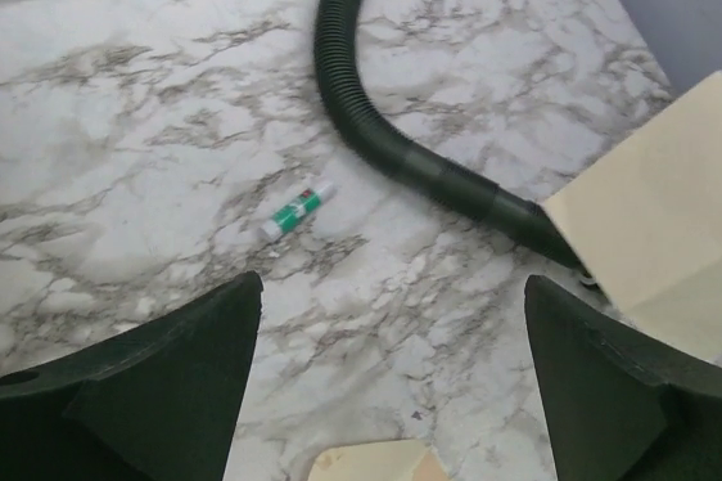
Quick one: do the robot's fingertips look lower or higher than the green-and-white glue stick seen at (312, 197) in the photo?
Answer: In the photo, the robot's fingertips appear lower than the green-and-white glue stick seen at (312, 197).
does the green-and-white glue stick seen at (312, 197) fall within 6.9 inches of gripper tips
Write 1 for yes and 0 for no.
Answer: 0
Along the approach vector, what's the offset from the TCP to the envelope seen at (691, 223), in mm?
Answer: Still 74 millimetres.
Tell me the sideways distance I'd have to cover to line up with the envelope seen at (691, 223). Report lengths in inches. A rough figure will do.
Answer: From here, 6 inches to the right.
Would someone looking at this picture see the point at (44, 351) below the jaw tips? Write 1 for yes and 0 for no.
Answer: 1.
